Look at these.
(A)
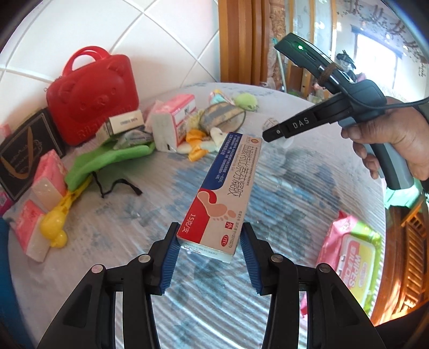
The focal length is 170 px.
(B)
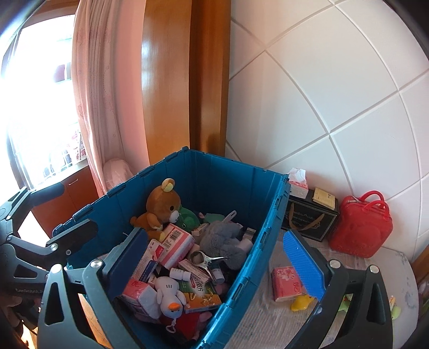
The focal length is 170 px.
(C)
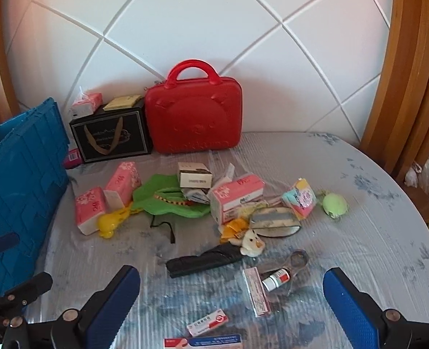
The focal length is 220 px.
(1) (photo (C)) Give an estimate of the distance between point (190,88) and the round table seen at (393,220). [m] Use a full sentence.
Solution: The segment joining point (190,88) and the round table seen at (393,220) has a length of 0.718 metres.
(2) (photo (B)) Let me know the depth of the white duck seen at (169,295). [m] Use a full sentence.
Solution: The depth of the white duck seen at (169,295) is 0.281 metres.
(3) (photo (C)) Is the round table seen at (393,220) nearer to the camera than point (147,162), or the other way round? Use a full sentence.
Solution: Depth-wise, of point (147,162) and the round table seen at (393,220), the nearer is the round table seen at (393,220).
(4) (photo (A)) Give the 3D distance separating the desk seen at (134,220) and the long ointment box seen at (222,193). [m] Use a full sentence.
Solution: From the desk seen at (134,220) to the long ointment box seen at (222,193) it is 0.161 metres.
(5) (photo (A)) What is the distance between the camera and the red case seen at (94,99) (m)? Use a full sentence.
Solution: Seen from the camera, the red case seen at (94,99) lies at a depth of 0.339 metres.
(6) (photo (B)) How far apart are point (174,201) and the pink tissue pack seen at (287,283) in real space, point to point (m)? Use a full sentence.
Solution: The straight-line distance between point (174,201) and the pink tissue pack seen at (287,283) is 0.448 metres.
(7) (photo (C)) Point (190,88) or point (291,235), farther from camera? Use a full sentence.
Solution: Of point (190,88) and point (291,235), the more remote from the camera is point (190,88).
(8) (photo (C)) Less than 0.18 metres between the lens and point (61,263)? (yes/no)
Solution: no
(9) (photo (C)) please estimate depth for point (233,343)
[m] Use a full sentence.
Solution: Along the camera's viewing axis, point (233,343) is 0.287 metres out.
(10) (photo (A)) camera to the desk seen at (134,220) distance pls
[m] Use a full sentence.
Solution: The z-distance from the camera to the desk seen at (134,220) is 0.218 metres.
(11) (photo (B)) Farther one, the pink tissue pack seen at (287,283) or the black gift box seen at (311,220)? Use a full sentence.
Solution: Ranking the pink tissue pack seen at (287,283) and the black gift box seen at (311,220) by depth, the farther comes out as the black gift box.
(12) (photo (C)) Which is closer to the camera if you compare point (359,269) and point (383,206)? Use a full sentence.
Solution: Looking at point (359,269) and point (383,206), what sits nearer the lens is point (359,269).
